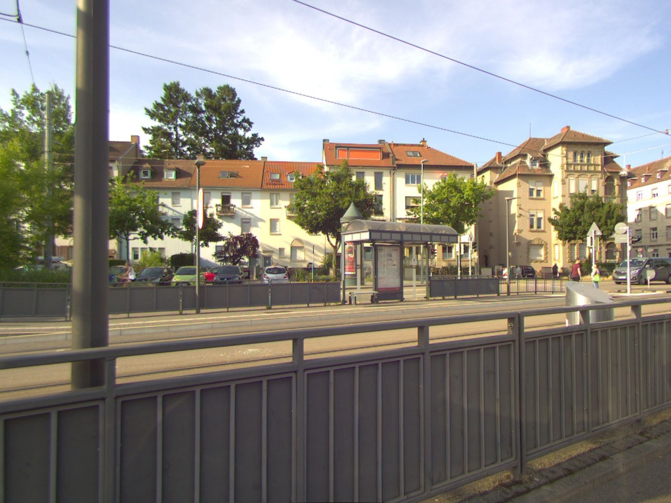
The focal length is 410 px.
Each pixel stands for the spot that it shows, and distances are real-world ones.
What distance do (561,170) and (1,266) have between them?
53329 millimetres

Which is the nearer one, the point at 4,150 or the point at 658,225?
the point at 4,150

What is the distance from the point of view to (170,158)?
5146cm

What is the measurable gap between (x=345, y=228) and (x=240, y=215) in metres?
35.0

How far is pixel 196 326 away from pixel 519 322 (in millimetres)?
8091

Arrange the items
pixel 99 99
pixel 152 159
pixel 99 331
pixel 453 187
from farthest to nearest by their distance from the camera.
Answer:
pixel 152 159 > pixel 453 187 > pixel 99 331 > pixel 99 99

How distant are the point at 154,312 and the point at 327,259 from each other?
31.3m

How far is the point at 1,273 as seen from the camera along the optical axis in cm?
1892

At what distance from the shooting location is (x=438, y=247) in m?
47.9

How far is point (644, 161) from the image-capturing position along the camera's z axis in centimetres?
7350

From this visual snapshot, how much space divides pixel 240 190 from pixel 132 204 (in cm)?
2422

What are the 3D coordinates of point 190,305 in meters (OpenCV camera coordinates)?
(-4.48, 1.61, 12.82)

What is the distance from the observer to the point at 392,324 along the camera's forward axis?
10.3m

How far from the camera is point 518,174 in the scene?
51267 mm

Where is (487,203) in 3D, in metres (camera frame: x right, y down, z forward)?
(20.85, -6.21, 56.07)

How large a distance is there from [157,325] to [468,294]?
1314 cm

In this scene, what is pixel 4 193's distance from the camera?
63.5 ft

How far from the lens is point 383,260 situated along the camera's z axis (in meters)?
16.5

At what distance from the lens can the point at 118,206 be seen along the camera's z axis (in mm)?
23903

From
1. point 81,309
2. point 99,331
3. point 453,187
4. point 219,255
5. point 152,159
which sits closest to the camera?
point 99,331

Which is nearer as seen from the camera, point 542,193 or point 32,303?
point 32,303

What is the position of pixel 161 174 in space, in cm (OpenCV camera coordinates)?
(-2024, -860, 4845)

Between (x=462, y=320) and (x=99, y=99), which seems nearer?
(x=99, y=99)
